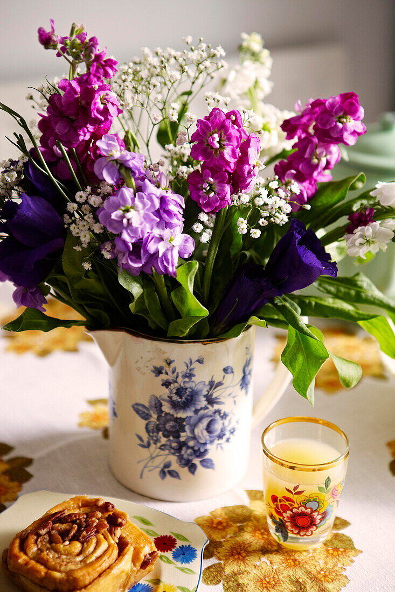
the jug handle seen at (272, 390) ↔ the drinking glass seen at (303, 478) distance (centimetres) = 12.2
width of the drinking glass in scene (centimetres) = 6.4
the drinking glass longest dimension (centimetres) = 10.6
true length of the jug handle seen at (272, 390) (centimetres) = 11.1
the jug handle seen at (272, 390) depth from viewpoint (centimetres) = 86.4
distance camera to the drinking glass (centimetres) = 75.8
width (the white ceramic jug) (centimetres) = 13.3
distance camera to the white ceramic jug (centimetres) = 78.9
